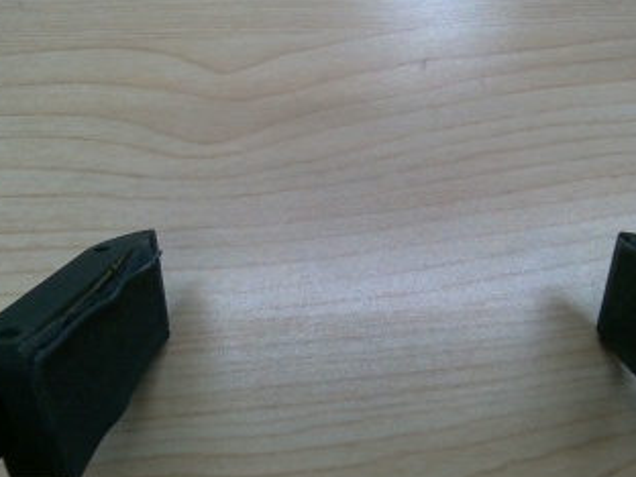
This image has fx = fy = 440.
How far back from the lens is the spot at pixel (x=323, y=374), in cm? Approx. 12.5 centimeters.
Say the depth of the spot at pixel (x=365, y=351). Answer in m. Approx. 0.127 meters.
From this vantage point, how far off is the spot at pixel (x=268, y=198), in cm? Approx. 15.1 centimeters.
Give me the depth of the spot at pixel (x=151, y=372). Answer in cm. Approx. 10.5 centimeters.
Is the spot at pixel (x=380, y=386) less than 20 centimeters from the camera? Yes.
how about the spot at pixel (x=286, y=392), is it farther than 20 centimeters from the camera No.
